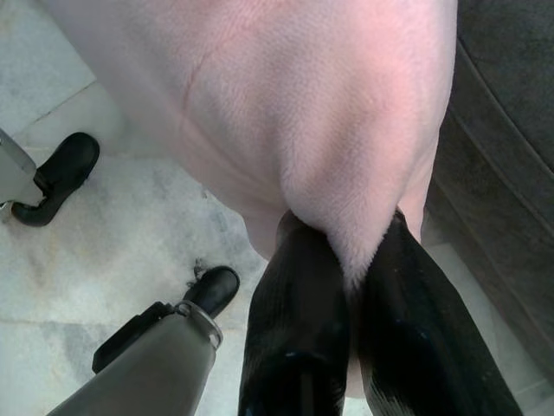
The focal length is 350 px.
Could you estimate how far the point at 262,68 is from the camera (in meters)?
0.062

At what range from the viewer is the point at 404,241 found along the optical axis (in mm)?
60

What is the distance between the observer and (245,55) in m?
0.062

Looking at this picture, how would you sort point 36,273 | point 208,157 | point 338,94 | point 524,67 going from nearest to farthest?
1. point 338,94
2. point 208,157
3. point 524,67
4. point 36,273

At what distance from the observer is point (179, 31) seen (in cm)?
6.6

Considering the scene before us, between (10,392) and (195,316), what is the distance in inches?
20.80

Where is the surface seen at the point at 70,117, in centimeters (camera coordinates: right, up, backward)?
(-37.2, 14.8, -62.2)

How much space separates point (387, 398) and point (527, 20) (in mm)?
311

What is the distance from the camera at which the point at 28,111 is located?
2.034 feet

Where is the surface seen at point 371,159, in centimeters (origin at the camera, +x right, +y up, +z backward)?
(1.6, 0.7, -5.9)

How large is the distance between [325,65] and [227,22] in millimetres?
20

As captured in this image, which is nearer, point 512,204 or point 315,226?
point 315,226

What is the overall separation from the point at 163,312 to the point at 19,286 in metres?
0.466

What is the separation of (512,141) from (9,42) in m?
0.794

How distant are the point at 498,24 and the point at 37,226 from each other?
2.296 ft

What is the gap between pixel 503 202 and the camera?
366mm

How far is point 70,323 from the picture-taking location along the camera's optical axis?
0.613m

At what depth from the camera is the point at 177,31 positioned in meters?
0.066

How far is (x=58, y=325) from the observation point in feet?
2.008

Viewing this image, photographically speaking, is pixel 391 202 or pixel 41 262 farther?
pixel 41 262

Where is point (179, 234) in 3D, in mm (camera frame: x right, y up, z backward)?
(-176, -63, -627)

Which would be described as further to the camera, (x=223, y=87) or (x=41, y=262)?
(x=41, y=262)

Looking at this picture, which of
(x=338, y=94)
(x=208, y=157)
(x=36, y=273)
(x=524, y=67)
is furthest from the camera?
(x=36, y=273)
